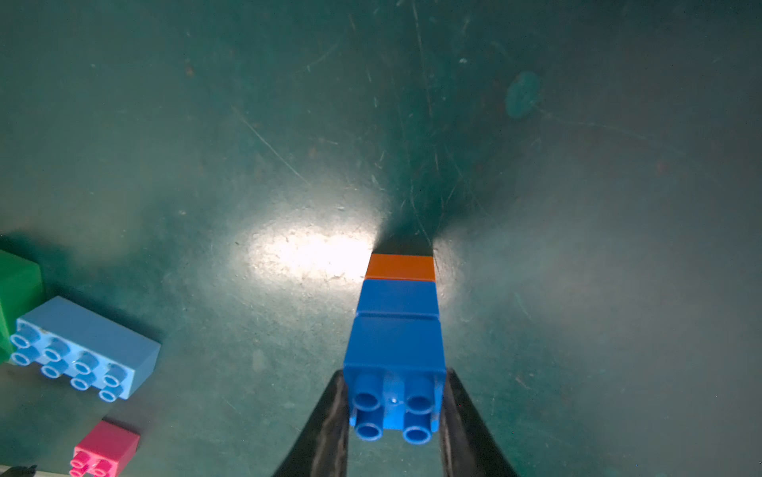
### Does the blue square brick at x=395, y=370 fit in 2 inches of space side to side? (Y/N)
Y

### the light blue brick at x=93, y=351 or the orange brick at x=387, y=267 nearer to camera
the orange brick

### I'd like the distance from the camera to the blue square brick at x=395, y=370. A rough figure will do.
3 inches

